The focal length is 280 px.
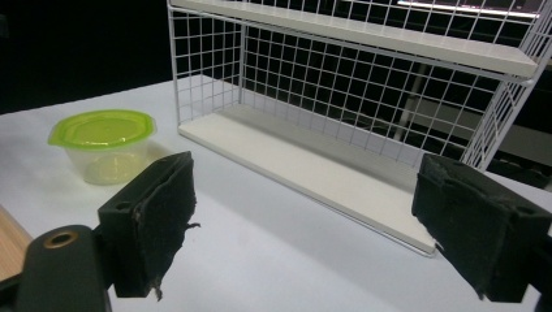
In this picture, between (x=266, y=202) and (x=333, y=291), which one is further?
(x=266, y=202)

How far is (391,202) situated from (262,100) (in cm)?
37.6

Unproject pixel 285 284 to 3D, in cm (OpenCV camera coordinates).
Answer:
(0.9, 11.5, 25.3)

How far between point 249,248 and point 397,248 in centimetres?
15.9

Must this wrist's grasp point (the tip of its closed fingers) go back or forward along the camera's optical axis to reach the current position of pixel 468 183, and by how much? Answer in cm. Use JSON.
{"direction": "back", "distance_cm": 4.1}

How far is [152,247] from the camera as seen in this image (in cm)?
6.9

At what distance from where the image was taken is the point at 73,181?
33.9cm

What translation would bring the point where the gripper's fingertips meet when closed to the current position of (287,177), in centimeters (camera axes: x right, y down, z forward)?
(0.6, 2.2, 26.1)

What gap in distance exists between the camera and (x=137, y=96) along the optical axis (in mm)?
579

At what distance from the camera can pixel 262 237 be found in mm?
297

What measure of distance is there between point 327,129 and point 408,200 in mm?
205

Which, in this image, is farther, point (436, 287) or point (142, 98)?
point (142, 98)

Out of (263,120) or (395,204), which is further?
(263,120)

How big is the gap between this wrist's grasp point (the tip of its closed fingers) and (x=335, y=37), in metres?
0.202

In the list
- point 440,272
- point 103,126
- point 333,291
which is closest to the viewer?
point 333,291

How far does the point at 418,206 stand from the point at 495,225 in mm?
25

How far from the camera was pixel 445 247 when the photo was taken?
0.077 meters

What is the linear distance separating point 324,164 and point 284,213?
113 millimetres

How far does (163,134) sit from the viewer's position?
0.459 metres

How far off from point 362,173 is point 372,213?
81mm

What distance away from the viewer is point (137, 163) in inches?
13.55

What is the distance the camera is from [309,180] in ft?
1.224

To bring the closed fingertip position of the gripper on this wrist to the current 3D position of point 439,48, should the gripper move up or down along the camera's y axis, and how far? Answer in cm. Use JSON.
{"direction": "up", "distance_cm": 9.5}

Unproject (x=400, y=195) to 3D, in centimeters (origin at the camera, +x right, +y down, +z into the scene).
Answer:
(16.0, 5.1, 36.3)

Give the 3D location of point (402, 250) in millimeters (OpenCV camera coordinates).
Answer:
(136, 101, 302)

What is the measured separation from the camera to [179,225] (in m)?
0.084

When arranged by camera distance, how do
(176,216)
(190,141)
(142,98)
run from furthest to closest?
1. (142,98)
2. (190,141)
3. (176,216)
